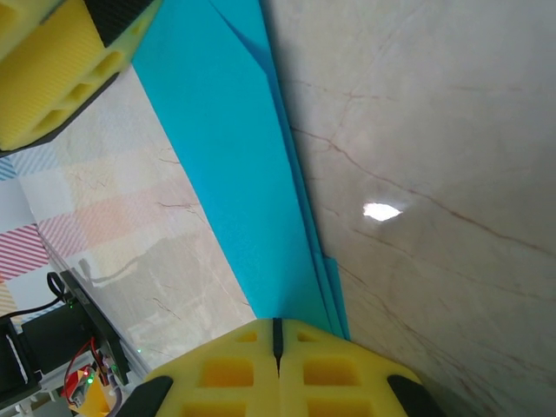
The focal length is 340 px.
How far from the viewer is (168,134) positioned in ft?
0.34

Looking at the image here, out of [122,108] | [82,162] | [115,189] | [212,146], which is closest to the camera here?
[212,146]

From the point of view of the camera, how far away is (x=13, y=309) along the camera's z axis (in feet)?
2.04

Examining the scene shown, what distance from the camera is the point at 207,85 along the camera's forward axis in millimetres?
78

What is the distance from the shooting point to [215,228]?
101mm

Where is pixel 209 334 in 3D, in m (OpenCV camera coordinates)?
(-0.027, 0.052, 0.142)

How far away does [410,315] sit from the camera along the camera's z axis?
0.202ft

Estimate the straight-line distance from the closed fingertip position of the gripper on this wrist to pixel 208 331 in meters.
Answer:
0.06

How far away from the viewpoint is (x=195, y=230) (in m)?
0.12

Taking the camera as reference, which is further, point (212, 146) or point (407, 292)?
point (212, 146)

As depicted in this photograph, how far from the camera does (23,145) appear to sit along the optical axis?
9.7 cm

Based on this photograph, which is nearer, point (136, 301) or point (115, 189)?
point (115, 189)

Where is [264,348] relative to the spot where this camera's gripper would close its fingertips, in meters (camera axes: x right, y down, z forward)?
(-0.003, -0.005, -0.020)

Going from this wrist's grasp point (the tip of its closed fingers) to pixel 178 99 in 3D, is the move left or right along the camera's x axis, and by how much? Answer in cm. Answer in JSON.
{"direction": "left", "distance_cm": 2.7}

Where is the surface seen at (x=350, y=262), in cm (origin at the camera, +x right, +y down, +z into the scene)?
(1.5, 1.1, 6.8)

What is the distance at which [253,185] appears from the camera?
0.257 ft

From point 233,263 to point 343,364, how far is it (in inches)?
1.70

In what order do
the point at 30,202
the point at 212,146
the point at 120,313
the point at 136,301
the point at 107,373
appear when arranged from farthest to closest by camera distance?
the point at 30,202, the point at 107,373, the point at 120,313, the point at 136,301, the point at 212,146

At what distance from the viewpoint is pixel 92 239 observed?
0.845 ft

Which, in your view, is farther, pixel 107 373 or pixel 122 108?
pixel 107 373

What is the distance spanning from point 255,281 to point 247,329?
0.01m

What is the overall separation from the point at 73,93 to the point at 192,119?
0.04m

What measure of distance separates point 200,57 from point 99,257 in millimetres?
231

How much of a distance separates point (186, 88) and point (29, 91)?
0.04m

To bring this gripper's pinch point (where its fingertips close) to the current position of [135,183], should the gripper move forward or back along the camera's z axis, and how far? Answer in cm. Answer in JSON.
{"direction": "forward", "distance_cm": 5.3}

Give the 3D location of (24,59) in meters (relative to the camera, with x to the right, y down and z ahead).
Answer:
(-0.058, -0.035, 0.079)

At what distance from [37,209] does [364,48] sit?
21.92 inches
